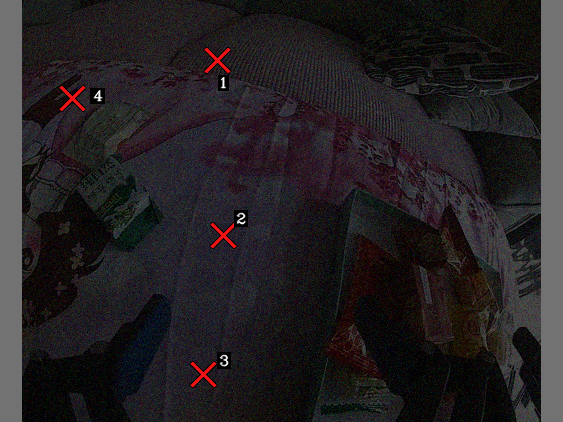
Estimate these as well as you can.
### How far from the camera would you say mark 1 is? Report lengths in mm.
about 335 millimeters

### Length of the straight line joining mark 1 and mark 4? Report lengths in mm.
about 233 millimeters

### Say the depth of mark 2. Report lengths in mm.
about 178 millimeters

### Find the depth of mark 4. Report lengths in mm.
about 192 millimeters

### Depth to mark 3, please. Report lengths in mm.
about 123 millimeters

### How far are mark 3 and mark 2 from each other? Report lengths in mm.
about 102 millimeters

